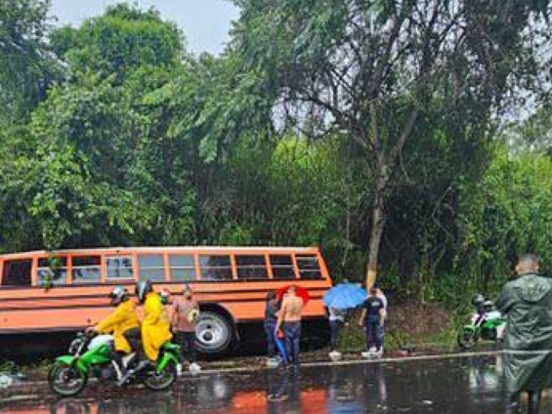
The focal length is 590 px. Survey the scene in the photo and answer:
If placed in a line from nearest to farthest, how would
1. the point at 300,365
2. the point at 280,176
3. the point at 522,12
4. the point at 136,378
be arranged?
1. the point at 136,378
2. the point at 300,365
3. the point at 522,12
4. the point at 280,176

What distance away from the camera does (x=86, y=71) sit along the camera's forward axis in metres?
14.7

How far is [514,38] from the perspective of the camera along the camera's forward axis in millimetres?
13772

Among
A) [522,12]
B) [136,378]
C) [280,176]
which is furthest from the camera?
[280,176]

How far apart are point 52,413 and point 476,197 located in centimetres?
1275

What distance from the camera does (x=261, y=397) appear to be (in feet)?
25.0

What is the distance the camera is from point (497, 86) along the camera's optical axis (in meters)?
14.0

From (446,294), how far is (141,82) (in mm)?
9787

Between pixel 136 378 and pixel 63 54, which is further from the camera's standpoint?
pixel 63 54

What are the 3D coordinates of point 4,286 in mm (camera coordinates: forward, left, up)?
(9946, 4869, -1425)

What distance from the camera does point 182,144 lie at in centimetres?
1410

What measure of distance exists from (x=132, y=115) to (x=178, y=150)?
1471 millimetres

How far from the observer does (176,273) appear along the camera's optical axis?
11.1 m

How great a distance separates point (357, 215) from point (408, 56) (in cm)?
403

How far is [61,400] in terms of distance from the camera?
735 cm

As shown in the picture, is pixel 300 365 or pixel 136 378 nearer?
pixel 136 378

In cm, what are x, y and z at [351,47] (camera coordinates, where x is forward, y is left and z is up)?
(1381, -164, 358)

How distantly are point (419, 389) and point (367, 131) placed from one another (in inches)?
312

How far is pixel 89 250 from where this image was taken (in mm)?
10665

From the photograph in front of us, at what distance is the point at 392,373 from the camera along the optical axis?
378 inches

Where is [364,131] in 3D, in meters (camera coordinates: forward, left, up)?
(14.90, -2.12, 1.83)

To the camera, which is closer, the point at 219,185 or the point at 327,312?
the point at 327,312

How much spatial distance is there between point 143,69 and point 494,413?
11.6m
